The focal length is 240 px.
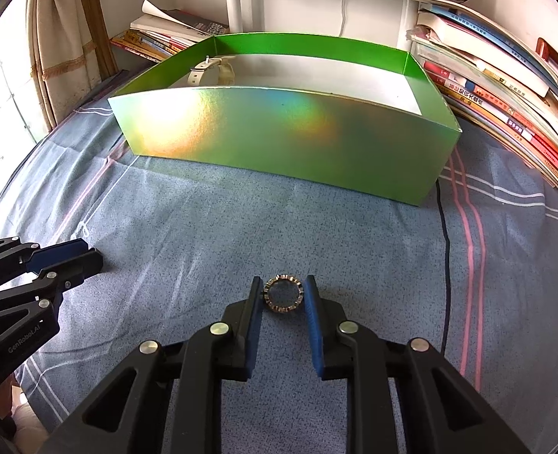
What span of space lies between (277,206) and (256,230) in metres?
0.024

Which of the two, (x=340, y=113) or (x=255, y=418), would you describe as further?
(x=340, y=113)

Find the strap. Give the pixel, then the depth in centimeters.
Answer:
(211, 71), 21.2 centimeters

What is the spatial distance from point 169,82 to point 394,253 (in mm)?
288

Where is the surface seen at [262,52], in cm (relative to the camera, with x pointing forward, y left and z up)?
(26.2, 2.4, 24.2)

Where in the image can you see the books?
[517, 101]

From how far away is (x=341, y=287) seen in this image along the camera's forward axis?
0.428 ft

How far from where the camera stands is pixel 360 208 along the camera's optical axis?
16.2cm

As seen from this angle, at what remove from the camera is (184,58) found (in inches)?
8.69

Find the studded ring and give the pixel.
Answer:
[283, 294]

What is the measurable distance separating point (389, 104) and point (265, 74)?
0.586ft

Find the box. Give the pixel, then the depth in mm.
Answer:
(287, 136), 144 mm

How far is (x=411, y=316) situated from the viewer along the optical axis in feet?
0.380

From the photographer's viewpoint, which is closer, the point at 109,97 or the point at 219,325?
the point at 219,325

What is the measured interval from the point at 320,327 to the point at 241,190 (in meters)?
0.122

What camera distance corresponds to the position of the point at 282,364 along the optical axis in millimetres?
108

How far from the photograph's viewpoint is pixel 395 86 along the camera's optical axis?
0.803 ft

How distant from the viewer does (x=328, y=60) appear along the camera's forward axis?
249mm

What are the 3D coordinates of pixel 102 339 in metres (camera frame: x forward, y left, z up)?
(0.111, 0.118, -0.075)

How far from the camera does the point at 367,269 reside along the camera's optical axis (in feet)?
0.445

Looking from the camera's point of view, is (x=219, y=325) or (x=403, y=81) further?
(x=403, y=81)
